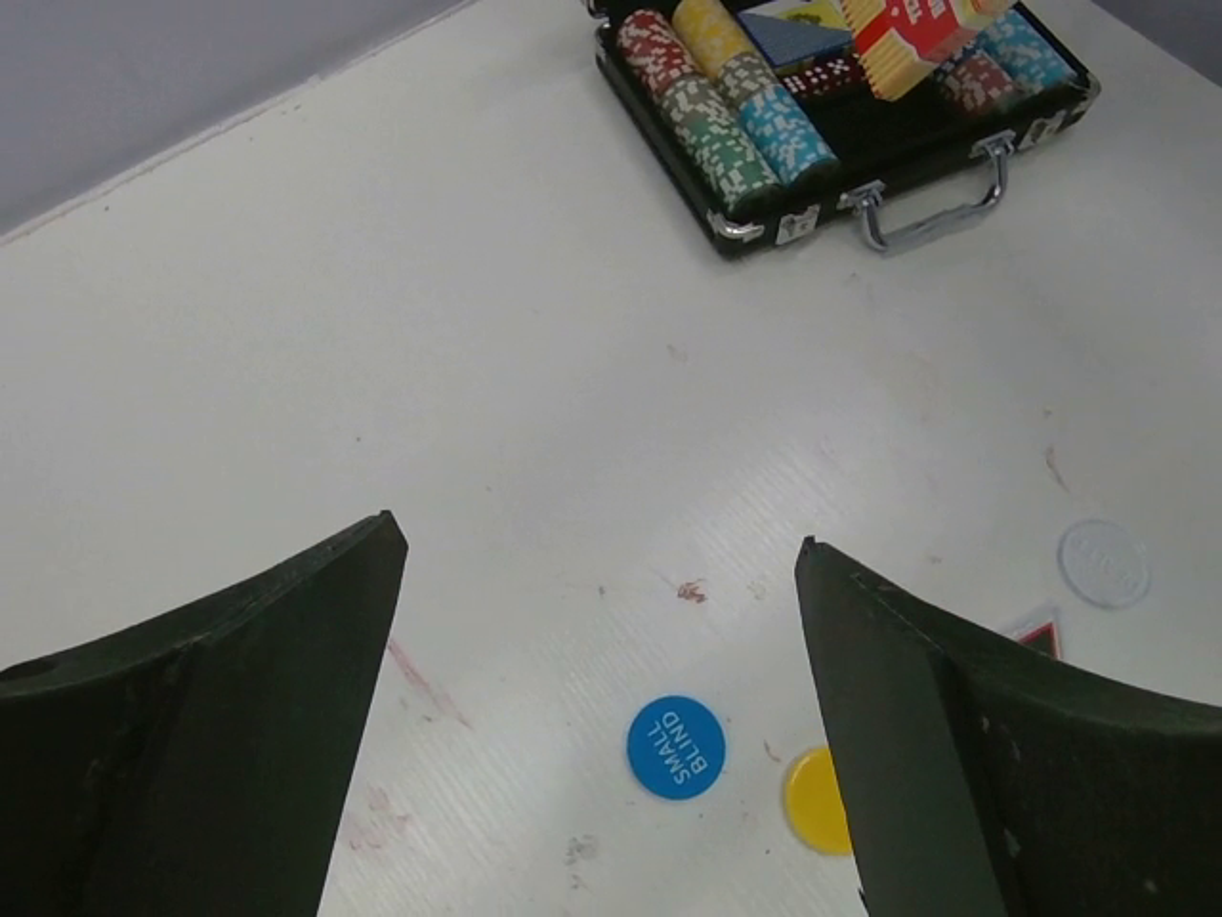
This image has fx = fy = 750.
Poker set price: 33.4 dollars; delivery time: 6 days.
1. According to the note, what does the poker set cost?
The poker set costs 33.4 dollars.
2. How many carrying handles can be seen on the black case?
Just one handle
3. Measure the width of the blue small blind disc near [678, 747] from the image. Round it. Reply in plain English.
roughly 0.05 metres
4. Need depth of the blue small blind disc near [678, 747] from the camera. Round it. Reply in plain English.
The depth is 0.38 metres.
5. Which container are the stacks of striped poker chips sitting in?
In the black case
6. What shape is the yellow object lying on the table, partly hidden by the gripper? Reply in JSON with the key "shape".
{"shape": "round"}
